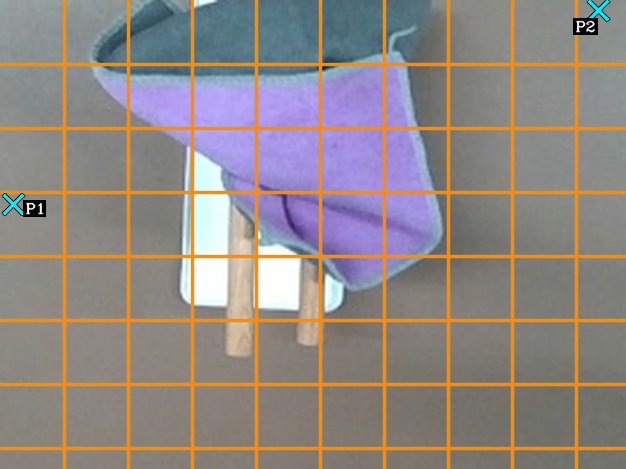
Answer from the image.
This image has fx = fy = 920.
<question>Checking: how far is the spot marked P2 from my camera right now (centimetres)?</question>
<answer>60.4</answer>
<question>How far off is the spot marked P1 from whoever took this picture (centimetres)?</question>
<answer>59.6</answer>
